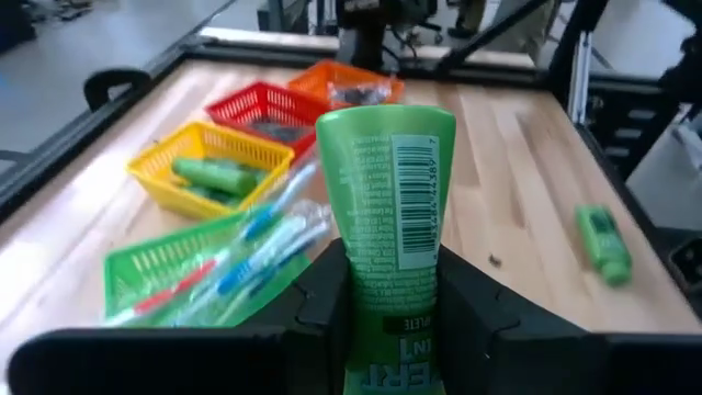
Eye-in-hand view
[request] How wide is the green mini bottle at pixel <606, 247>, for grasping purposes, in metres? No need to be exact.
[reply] It's about 0.04 m across.
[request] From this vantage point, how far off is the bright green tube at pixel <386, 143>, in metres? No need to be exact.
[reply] It's 0.08 m away.
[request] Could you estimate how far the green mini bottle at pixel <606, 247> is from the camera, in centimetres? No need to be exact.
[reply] It's roughly 38 cm from the lens.
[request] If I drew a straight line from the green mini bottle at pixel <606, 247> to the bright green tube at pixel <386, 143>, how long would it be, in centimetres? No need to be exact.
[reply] Roughly 40 cm in a straight line.
